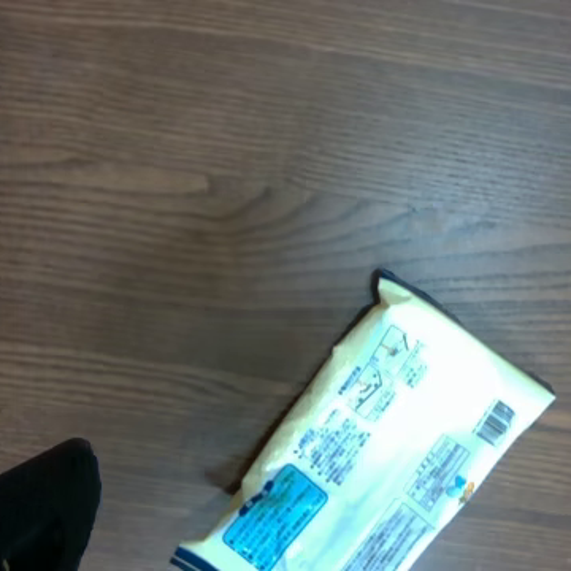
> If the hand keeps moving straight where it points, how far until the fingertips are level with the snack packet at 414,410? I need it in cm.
18.2 cm
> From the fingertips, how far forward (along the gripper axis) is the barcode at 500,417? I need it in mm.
172 mm
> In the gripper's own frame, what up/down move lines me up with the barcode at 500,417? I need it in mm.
down 134 mm
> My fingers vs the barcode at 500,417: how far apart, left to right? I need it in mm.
right 85 mm
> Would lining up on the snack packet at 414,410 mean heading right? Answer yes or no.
yes
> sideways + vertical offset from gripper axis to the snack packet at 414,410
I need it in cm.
right 3.5 cm and down 13.6 cm
